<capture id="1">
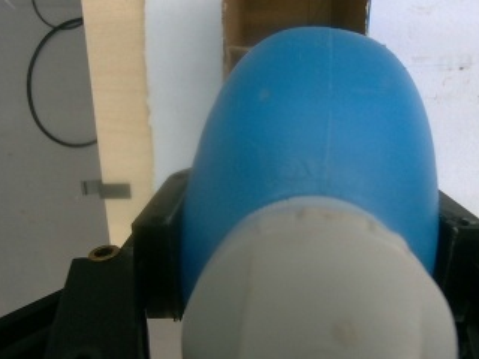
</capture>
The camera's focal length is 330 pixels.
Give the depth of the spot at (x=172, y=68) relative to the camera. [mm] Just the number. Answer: 403
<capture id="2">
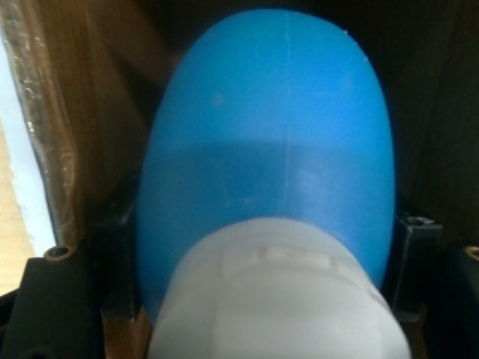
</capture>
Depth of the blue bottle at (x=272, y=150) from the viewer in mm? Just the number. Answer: 66
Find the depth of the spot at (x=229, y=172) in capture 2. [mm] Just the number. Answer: 66
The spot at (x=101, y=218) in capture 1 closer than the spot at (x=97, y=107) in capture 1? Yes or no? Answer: no
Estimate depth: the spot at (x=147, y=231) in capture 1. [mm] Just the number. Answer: 75
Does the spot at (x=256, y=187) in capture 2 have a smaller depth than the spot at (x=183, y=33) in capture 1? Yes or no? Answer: yes
